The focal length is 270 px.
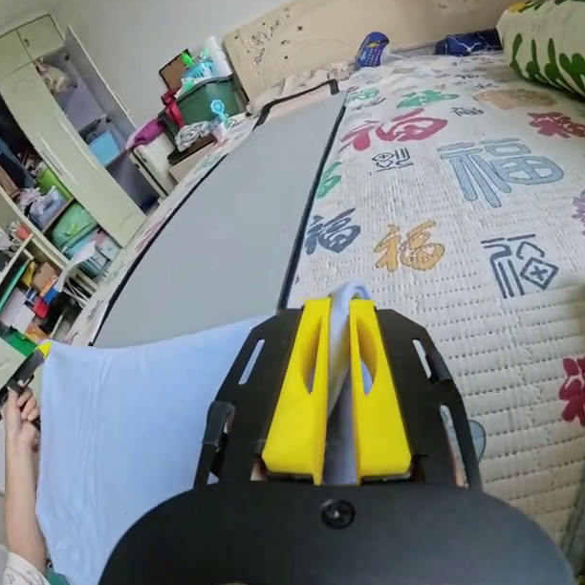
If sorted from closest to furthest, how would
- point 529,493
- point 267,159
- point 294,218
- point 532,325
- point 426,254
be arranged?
point 529,493 < point 532,325 < point 426,254 < point 294,218 < point 267,159

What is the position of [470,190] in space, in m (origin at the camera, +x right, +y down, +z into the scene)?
(0.228, -0.140, 0.294)

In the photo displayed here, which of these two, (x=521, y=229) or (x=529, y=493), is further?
(x=521, y=229)

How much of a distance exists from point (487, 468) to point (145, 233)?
116.5 centimetres

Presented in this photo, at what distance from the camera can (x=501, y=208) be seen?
25.2 cm

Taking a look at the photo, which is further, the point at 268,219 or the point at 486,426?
the point at 268,219

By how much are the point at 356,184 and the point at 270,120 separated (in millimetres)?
1101

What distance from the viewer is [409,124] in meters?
0.502

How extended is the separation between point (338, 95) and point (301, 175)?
2.916 feet

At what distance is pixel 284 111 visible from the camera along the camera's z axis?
1.321 m

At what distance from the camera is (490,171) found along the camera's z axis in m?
0.299

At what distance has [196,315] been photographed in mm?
364

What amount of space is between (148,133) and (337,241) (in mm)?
2673

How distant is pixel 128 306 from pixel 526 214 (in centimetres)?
70.1

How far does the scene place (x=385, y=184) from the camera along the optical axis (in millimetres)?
385

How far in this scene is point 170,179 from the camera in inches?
94.04

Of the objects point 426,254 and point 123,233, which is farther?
point 123,233

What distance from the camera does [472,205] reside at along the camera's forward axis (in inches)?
10.91

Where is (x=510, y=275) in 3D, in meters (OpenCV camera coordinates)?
(0.203, -0.020, 0.201)

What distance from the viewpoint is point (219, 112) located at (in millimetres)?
1820

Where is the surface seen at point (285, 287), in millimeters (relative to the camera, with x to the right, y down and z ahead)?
(-9, -7, 329)

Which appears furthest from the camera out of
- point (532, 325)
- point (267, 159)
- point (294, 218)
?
point (267, 159)

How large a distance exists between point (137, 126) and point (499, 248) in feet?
11.238
